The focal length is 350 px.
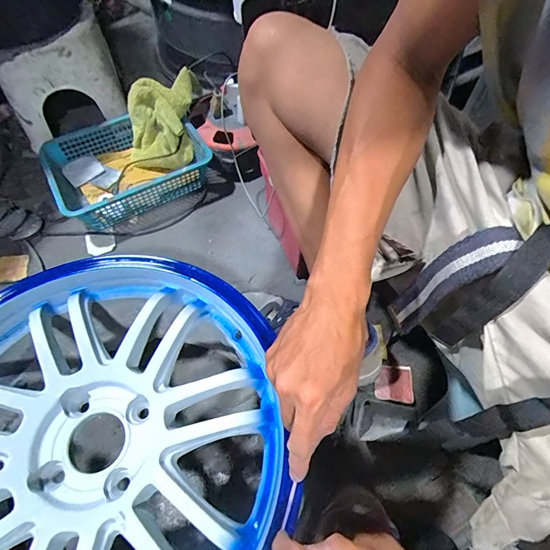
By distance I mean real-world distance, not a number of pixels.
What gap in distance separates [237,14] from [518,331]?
1.996ft

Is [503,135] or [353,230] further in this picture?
[503,135]

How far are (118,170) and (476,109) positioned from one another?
0.708 m

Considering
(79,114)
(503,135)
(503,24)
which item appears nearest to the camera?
(503,24)

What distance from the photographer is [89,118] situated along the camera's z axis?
0.880m

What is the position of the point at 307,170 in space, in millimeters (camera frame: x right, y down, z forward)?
(39, -128, 430)

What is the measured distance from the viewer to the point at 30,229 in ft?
2.217

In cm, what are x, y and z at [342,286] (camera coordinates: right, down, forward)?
(5.9, 1.0, 30.7)

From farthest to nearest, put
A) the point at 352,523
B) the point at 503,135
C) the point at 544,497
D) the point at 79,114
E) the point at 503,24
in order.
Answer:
the point at 79,114 > the point at 352,523 > the point at 503,135 > the point at 544,497 > the point at 503,24

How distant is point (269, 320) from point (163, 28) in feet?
2.296

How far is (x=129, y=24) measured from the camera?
3.325 feet

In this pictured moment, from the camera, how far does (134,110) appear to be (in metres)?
0.697

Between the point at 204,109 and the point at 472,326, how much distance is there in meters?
0.684

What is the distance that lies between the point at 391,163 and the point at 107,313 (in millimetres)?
435

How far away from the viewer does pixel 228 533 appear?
314 mm

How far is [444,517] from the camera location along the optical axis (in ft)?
1.610

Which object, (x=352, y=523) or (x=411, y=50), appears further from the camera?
(x=352, y=523)

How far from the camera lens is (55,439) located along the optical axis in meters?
0.378

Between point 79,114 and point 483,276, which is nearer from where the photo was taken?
point 483,276

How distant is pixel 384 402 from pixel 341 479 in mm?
128

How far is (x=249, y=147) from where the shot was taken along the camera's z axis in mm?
737

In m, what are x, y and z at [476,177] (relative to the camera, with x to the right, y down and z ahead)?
(0.186, -0.090, 0.324)

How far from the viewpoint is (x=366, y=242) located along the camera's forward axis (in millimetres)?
308
